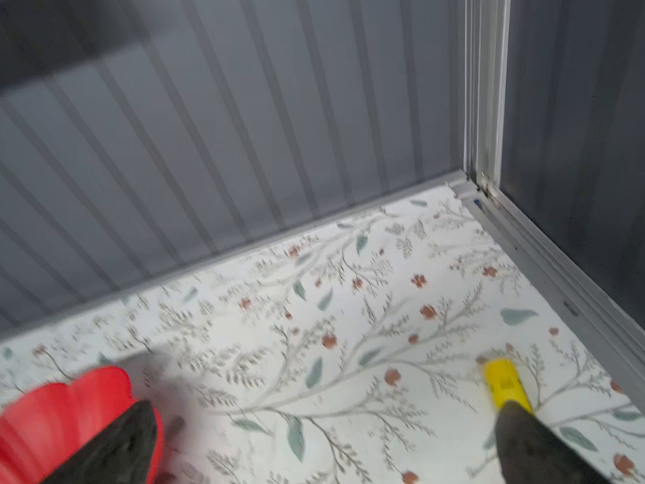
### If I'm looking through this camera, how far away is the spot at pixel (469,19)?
Estimated at 39.0 cm.

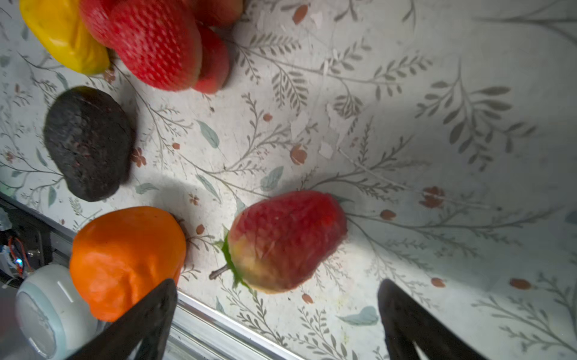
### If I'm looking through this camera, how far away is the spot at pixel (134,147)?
Estimated at 18.9 cm.

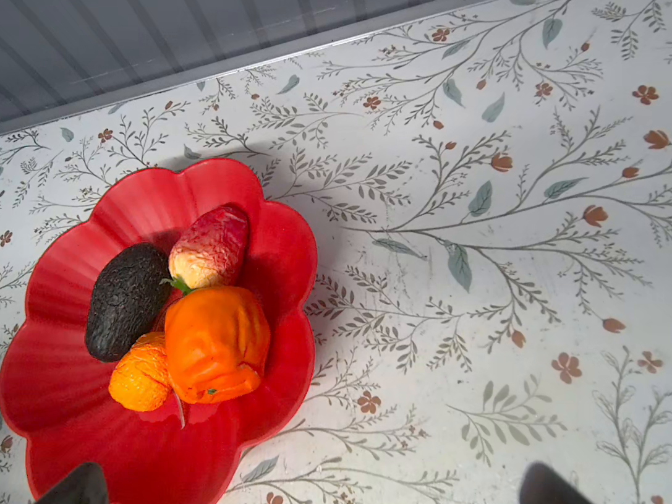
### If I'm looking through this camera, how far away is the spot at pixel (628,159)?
Estimated at 31.4 cm.

